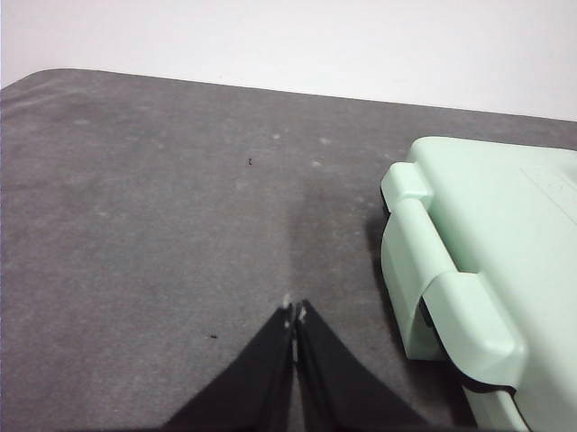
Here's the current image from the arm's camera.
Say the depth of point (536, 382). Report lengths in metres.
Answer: It's roughly 0.161 metres from the lens.
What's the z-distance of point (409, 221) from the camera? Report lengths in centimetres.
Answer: Estimated at 25.6 centimetres.
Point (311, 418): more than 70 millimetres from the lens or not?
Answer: Yep
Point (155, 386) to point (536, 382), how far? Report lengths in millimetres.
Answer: Looks like 182 millimetres.
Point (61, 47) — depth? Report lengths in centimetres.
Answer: 63.9 centimetres from the camera.
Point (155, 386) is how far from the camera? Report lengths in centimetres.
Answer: Point (155, 386) sits about 22.1 centimetres away.
